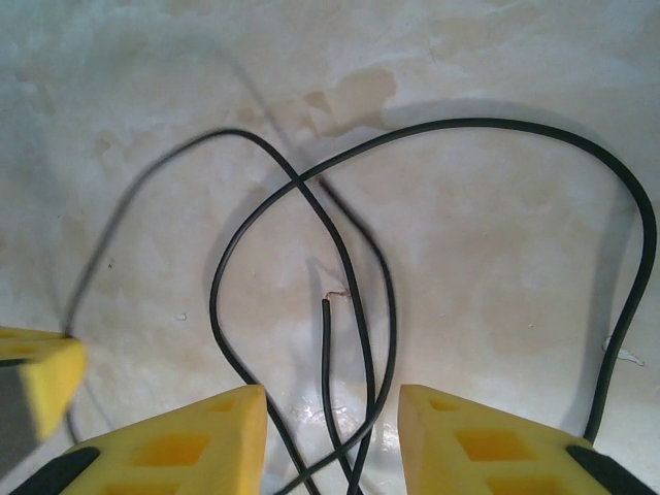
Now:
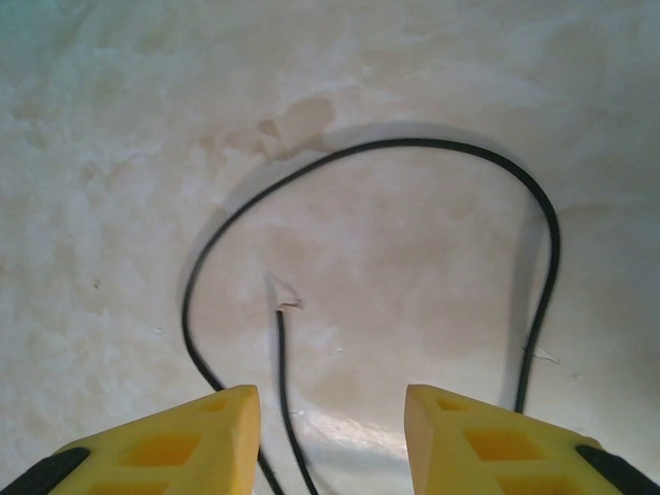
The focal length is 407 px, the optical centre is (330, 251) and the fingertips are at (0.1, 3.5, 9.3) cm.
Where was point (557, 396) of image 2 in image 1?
[640, 400]
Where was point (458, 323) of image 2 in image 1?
[530, 318]
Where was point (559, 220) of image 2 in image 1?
[654, 211]
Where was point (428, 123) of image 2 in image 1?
[503, 101]
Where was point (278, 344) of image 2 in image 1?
[323, 335]
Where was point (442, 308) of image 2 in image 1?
[513, 302]
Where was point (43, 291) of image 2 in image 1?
[49, 269]
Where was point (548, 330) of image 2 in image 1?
[633, 330]
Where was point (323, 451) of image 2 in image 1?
[369, 450]
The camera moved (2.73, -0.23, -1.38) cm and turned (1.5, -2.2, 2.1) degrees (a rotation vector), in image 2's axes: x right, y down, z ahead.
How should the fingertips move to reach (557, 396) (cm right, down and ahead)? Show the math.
Same point in image 1: (640, 400)
Lens distortion: small
Without the rotation = (640, 400) rotated by (-1.5, 2.2, -2.1) degrees = (674, 405)
Parallax in x = 674 - 557 = 117 px
Pixels from centre = 674 - 330 = 344 px
Depth = (focal length * move right - pixels from centre * move ahead) / parallax = (407 * 2.73 - 344 * (-1.38)) / 117 = (1111.11 - (-474.72)) / 117 = 1585.83 / 117 = 13.6 cm
Right of the camera = (x - centre x) * depth / focal length = (557 - 330) * 13.6 / 407 = 7.6 cm
Down from the camera = (y - centre y) * depth / focal length = (396 - 251) * 13.6 / 407 = 4.8 cm
From the fingertips = (right, down, depth) - fingertips = (7.6, 4.8, 13.6) - (0.1, 3.5, 9.3) = (7.5, 1.3, 4.3) cm
If I closed now, would that point be between the fingertips? no
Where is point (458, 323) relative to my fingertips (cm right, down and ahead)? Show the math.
Same point in image 1: (530, 318)
Lens distortion: small
Without the rotation = (530, 318) rotated by (-1.5, 2.2, -2.1) degrees = (553, 323)
Parallax in x = 553 - 458 = 95 px
Pixels from centre = 553 - 330 = 223 px
Depth = (focal length * move right - pixels from centre * move ahead) / parallax = (407 * 2.73 - 223 * (-1.38)) / 95 = (1111.11 - (-307.74)) / 95 = 1418.85 / 95 = 14.9 cm
Right of the camera = (x - centre x) * depth / focal length = (458 - 330) * 14.9 / 407 = 4.7 cm
Down from the camera = (y - centre y) * depth / focal length = (323 - 251) * 14.9 / 407 = 2.6 cm
From the fingertips = (right, down, depth) - fingertips = (4.7, 2.6, 14.9) - (0.1, 3.5, 9.3) = (4.6, -0.9, 5.6) cm
If I closed now, would that point be between the fingertips? no
